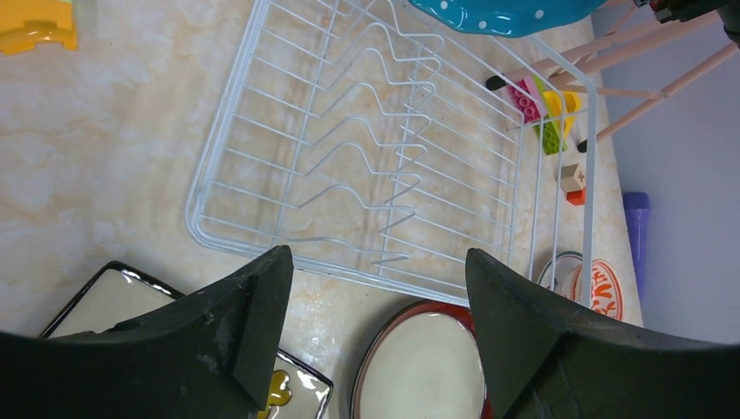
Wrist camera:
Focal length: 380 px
- Is the rack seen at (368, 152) inside 20 cm of the manipulator's finger tips? (yes/no)
- no
- How far laterally do the gripper fingers have to travel to be aligned with the blue polka-dot plate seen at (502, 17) in centimetres? Reply in plain English.
- It comes to 10.4 cm to the right.
- How much more must the gripper move forward for its fingers to be level with the blue polka-dot plate in centimetres? Reply in plain English.
- Still 24.0 cm.
